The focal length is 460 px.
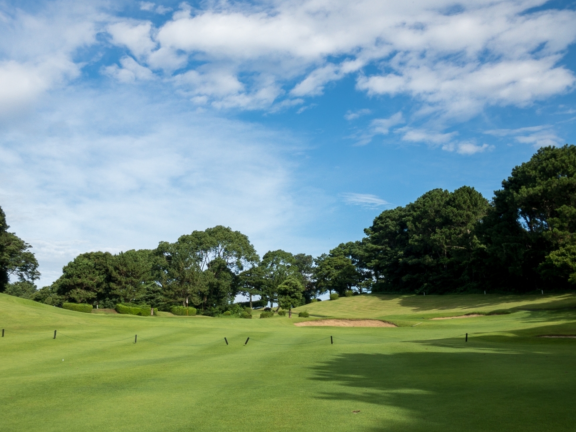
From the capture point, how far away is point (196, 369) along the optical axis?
15428mm

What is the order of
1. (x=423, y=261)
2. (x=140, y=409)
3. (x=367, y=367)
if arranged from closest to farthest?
(x=140, y=409)
(x=367, y=367)
(x=423, y=261)

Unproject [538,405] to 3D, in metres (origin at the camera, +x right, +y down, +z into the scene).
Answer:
(4.77, 3.64, 9.25)

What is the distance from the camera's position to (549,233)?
175 feet

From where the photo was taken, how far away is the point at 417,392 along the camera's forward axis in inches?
445

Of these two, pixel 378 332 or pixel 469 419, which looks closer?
pixel 469 419

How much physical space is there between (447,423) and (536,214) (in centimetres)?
5935

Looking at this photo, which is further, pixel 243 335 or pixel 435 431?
pixel 243 335

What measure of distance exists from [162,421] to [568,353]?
14.9 meters

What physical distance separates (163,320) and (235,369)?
27.4m

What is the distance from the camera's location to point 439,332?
99.1 feet

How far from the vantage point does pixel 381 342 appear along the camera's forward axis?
23.6 m

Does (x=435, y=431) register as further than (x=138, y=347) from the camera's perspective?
No

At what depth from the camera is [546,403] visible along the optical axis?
938cm

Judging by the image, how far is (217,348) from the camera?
2182cm

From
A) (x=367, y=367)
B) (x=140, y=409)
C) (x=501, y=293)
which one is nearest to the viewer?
(x=140, y=409)

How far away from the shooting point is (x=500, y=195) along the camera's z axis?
65.5 meters

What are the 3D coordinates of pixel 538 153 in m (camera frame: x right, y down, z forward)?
(32.19, -7.96, 62.94)

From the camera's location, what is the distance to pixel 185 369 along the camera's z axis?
15.4m

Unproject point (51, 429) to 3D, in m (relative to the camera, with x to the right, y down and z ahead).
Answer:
(-4.62, 4.16, 8.54)

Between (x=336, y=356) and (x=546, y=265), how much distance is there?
46.2m

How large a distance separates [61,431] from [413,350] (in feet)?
47.9

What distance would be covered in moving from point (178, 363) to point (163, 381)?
330 centimetres
